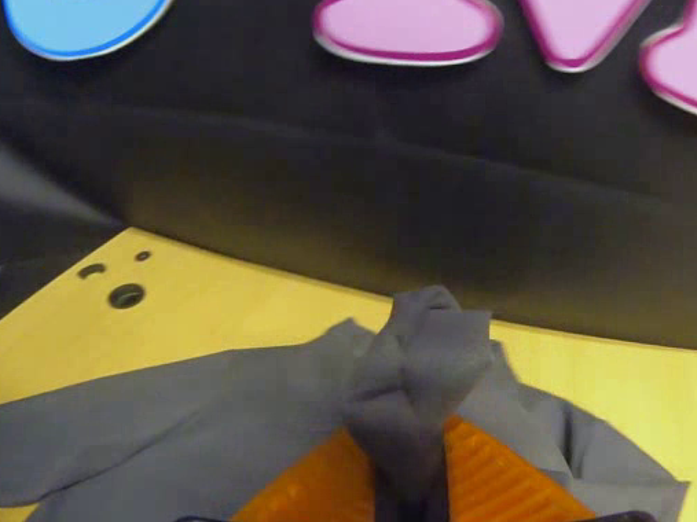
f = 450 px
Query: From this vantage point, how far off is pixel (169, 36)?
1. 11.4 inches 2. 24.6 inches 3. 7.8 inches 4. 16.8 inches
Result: 1. 11.4 inches
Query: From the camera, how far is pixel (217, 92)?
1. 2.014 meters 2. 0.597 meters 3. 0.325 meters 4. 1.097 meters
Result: 3. 0.325 meters
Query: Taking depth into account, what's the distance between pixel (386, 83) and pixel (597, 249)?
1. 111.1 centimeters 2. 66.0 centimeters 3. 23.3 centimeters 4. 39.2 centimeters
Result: 3. 23.3 centimeters
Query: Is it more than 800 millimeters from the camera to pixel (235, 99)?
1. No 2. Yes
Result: 1. No
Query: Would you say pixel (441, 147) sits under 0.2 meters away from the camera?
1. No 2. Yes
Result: 1. No
